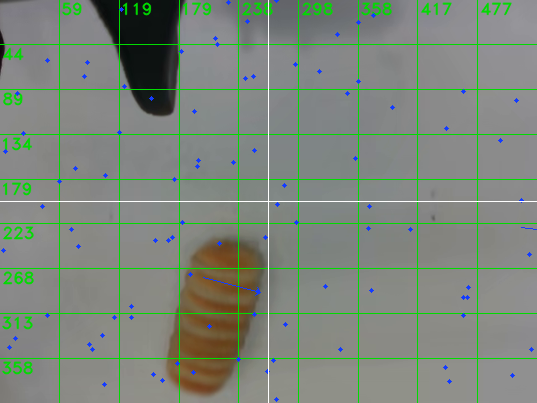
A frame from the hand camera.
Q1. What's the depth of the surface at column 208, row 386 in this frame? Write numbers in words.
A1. four hundred fifty-four millimetres

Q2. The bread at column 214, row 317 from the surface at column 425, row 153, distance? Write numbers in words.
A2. two hundred nineteen millimetres

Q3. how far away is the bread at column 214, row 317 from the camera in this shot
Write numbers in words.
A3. four hundred twenty-nine millimetres

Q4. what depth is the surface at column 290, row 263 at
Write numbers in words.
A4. four hundred fifty millimetres

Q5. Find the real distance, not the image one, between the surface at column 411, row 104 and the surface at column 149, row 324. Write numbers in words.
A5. three hundred one millimetres

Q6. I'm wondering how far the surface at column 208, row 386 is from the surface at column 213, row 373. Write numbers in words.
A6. seventeen millimetres

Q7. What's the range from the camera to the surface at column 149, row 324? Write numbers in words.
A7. four hundred seventy-eight millimetres

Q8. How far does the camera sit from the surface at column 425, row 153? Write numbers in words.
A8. four hundred thirteen millimetres

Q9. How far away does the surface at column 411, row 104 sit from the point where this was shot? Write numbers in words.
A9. four hundred two millimetres

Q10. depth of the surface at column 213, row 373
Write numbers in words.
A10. four hundred forty-seven millimetres

